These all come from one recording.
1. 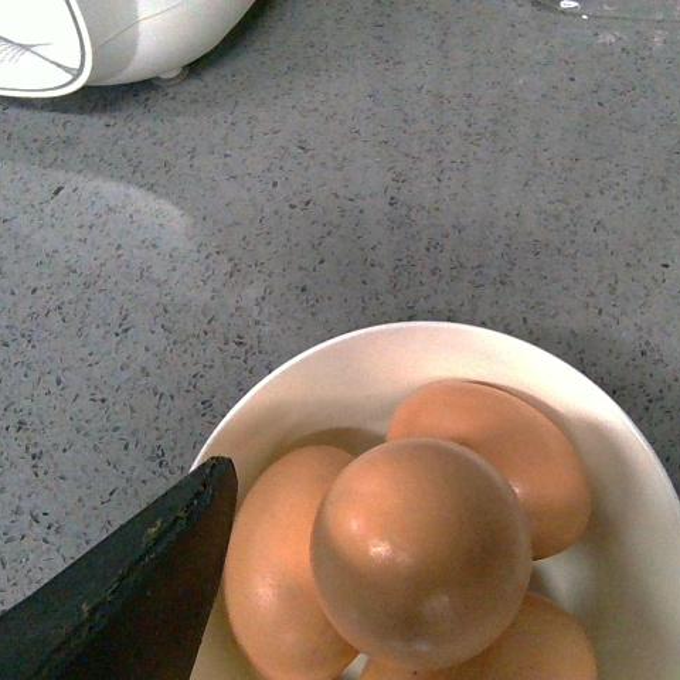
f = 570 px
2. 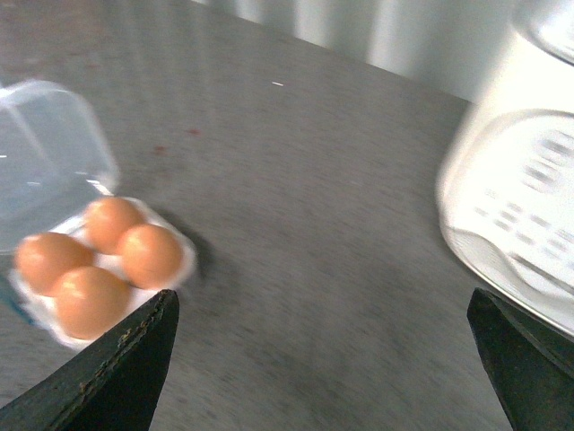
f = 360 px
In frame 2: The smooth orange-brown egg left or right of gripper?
left

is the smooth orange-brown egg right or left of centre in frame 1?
right

